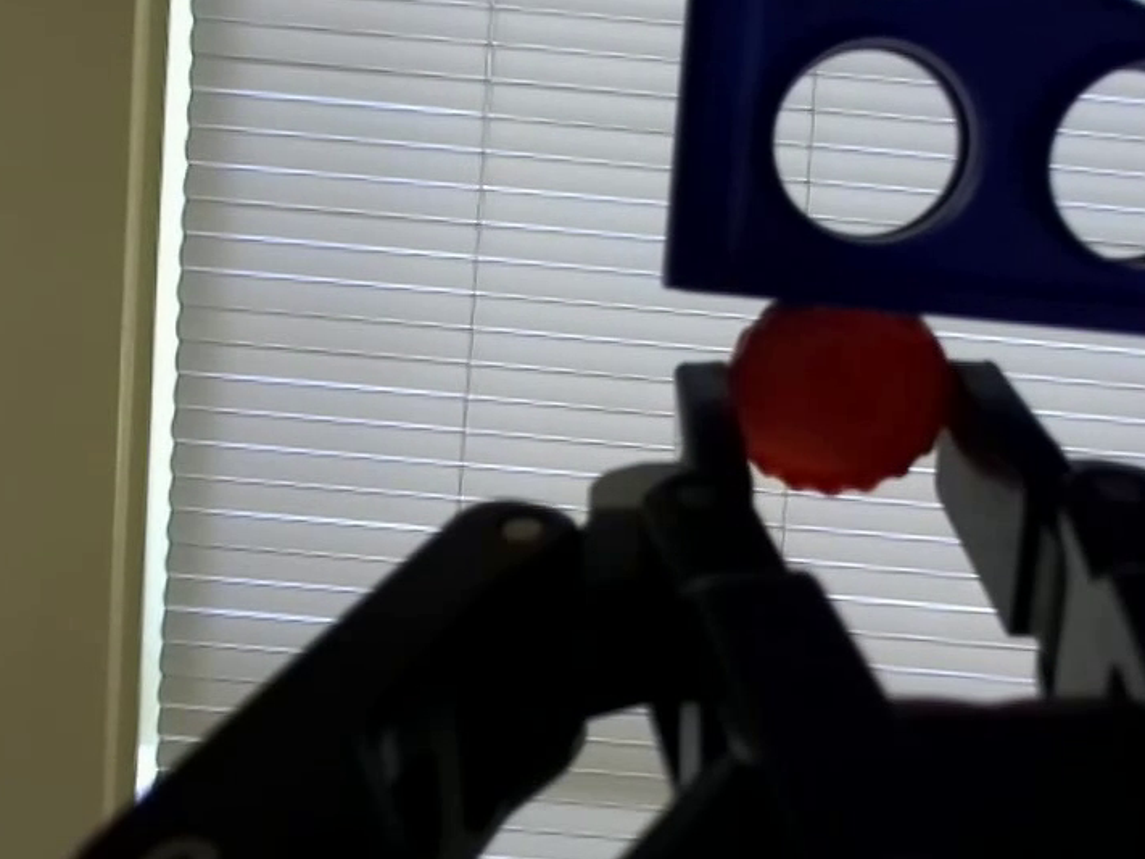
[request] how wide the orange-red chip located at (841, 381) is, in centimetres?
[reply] Approximately 2.9 centimetres.
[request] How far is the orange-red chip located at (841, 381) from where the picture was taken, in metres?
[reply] I'd say 0.158 metres.
